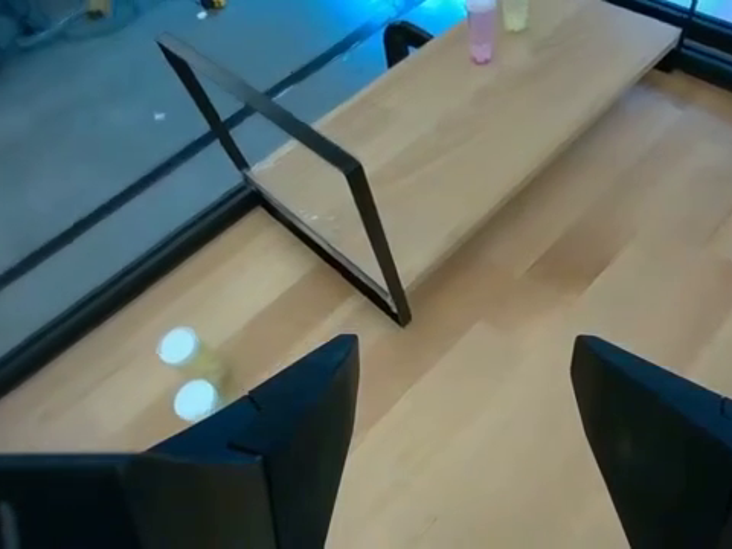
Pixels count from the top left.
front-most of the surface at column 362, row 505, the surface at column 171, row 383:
the surface at column 362, row 505
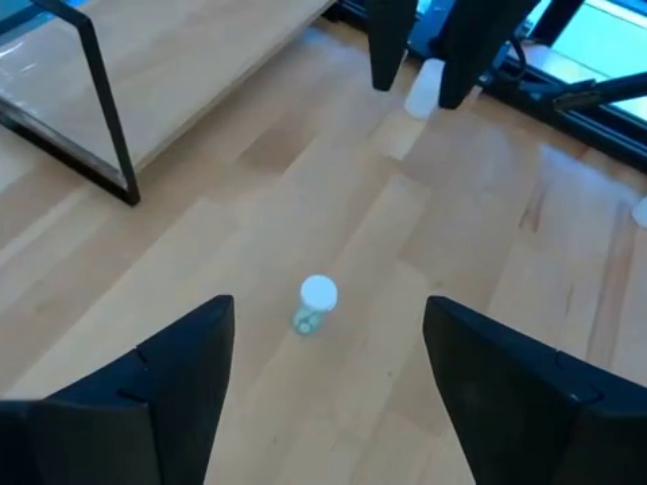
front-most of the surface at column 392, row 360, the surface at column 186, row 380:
the surface at column 186, row 380
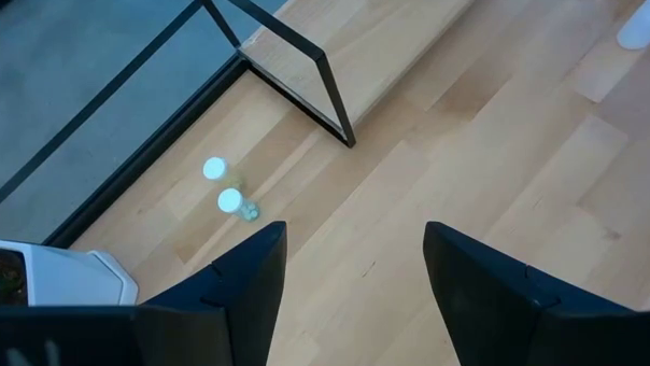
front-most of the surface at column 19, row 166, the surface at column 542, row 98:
the surface at column 542, row 98
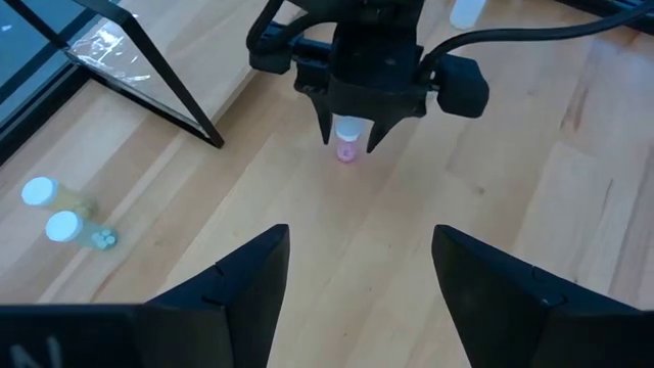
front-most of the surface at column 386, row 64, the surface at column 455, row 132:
the surface at column 386, row 64
